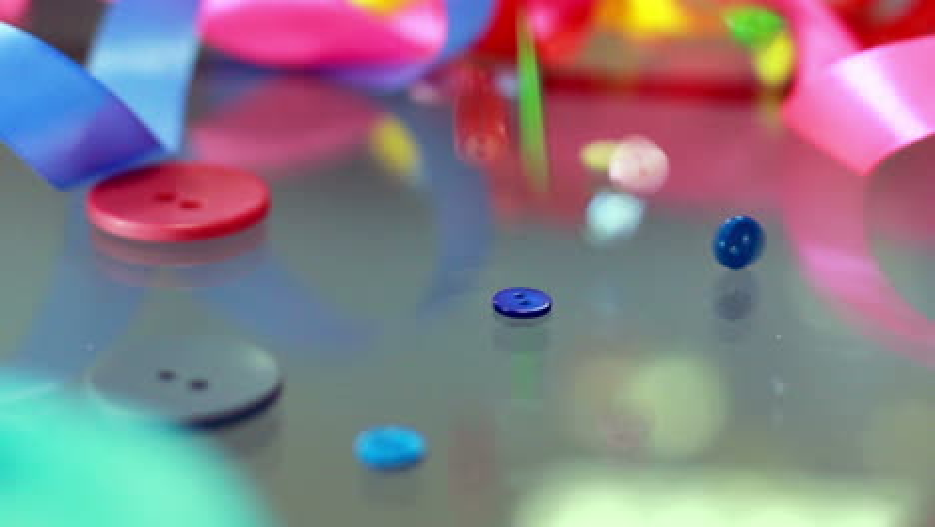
I want to know how far the small blue button at [390, 448] is from the camera. I need it in centimeters.
25.3
What is the Euclidean distance between the small blue button at [390, 448] and the red button at [178, 202]? I need it in centimeters.
7.4
Give me the direct distance from the spot at [738, 282] to the spot at [22, 224]. I need it in centimeters.
10.5
Report the depth value at the red button at [178, 202]. I need it in centimeters.
31.1
Seen from the camera, which is farther off, the spot at [492, 60] or the spot at [738, 282]?
spot at [492, 60]
Distance of the spot at [492, 60] relative to the spot at [286, 152]? I need it in centimeters.
5.4
